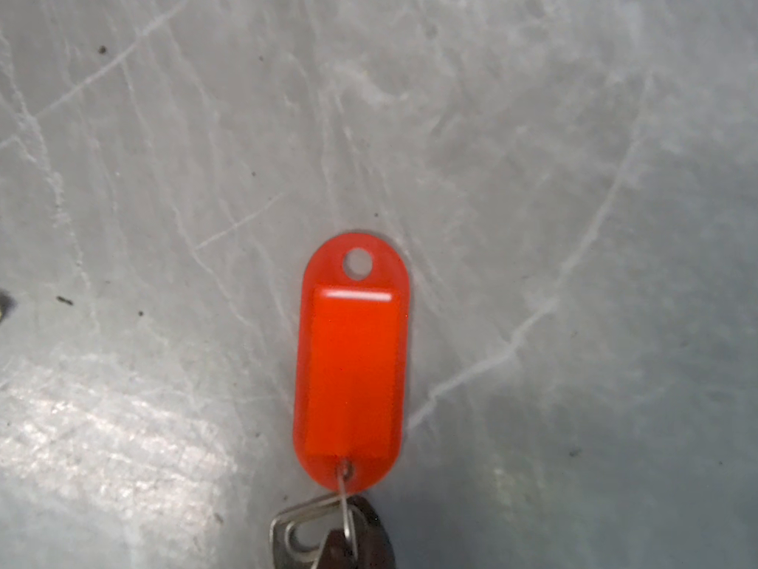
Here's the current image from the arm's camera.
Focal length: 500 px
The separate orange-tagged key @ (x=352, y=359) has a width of 0.02 metres.
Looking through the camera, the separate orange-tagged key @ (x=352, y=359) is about 0.10 metres away.
